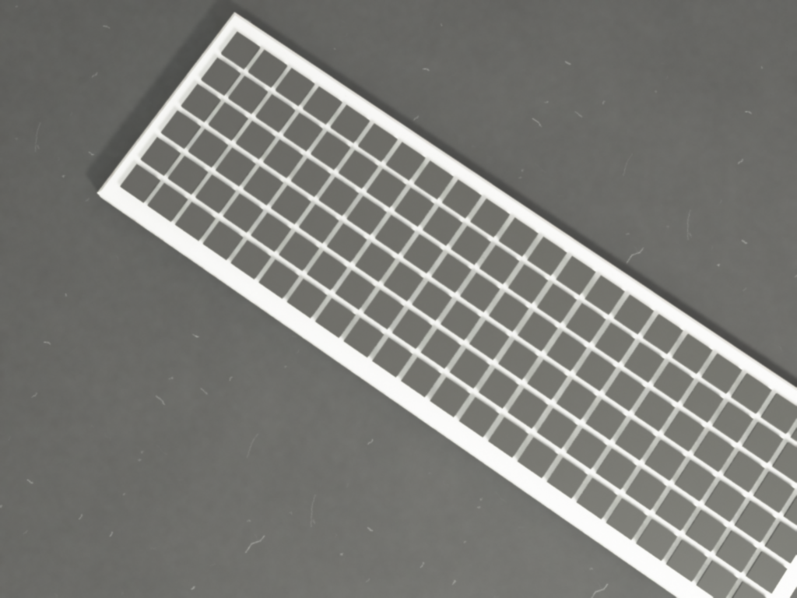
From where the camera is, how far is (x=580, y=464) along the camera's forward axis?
703 mm

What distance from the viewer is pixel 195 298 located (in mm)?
732

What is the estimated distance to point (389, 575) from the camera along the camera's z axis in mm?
705

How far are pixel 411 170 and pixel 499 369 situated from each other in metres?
0.121

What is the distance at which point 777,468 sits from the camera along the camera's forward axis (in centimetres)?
70.0

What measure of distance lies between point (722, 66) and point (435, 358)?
0.793 ft

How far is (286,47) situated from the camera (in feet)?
2.445

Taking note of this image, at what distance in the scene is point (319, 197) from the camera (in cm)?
72.8

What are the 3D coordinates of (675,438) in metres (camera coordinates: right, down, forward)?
(0.149, 0.075, 0.702)

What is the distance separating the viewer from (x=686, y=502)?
2.284 feet

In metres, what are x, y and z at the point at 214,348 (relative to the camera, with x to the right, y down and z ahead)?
(-0.102, 0.027, 0.727)

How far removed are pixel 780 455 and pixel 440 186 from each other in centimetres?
23.4

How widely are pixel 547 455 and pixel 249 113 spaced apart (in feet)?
0.827

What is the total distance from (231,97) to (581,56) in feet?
0.668

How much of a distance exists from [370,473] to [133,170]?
0.699ft

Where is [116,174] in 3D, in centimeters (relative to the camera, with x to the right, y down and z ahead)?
(-15.8, -7.0, 73.0)

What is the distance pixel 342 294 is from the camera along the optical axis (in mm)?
715

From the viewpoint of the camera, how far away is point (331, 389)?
72.3 centimetres
